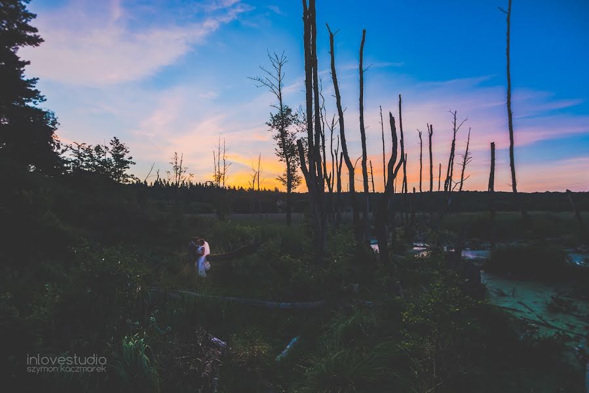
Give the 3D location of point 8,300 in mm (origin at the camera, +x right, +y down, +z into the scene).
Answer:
(-4172, 1523, 4504)

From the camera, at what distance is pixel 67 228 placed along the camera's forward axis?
8.05 meters

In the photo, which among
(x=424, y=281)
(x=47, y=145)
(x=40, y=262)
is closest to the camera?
(x=40, y=262)

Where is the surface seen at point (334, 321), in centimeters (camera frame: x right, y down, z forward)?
(73, 230, 566)

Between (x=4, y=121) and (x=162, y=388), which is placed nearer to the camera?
(x=162, y=388)

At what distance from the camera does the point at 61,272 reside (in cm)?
656

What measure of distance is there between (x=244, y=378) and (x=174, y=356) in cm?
97

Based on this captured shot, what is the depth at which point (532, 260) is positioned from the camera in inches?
408

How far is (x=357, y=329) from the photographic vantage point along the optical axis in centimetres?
518

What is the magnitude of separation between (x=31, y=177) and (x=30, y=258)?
2682mm

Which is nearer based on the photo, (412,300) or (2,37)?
(412,300)

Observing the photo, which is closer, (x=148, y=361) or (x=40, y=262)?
(x=148, y=361)

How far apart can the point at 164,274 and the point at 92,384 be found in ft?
15.3

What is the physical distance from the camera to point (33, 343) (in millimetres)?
3498

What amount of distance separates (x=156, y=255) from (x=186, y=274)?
8.20 feet

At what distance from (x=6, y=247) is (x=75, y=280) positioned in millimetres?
3395

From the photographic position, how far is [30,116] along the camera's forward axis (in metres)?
12.9

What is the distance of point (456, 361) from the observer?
398 cm

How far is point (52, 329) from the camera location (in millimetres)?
4270

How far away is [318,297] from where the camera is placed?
700cm

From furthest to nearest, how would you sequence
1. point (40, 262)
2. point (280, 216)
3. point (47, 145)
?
1. point (280, 216)
2. point (47, 145)
3. point (40, 262)

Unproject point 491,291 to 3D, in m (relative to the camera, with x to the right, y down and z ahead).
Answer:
(5.36, 2.57, 8.41)

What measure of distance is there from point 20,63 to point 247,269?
13725 millimetres
